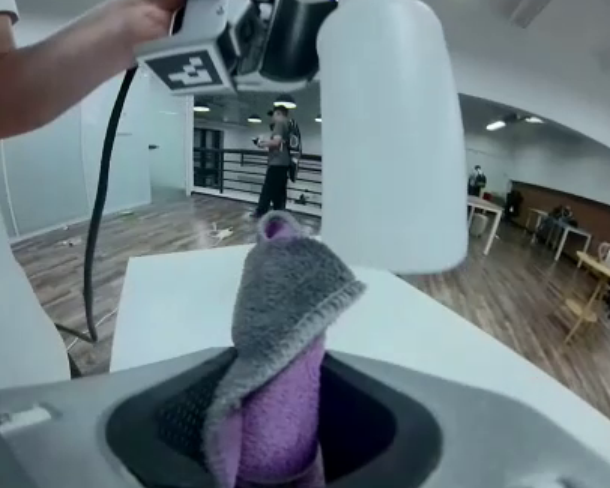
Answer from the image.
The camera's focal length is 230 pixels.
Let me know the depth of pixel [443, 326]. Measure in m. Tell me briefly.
Roughly 0.40 m.
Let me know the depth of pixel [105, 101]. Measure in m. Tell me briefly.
Roughly 2.10 m.
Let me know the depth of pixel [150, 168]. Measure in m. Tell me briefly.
Roughly 3.17 m.
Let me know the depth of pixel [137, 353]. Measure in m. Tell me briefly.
Roughly 0.25 m.
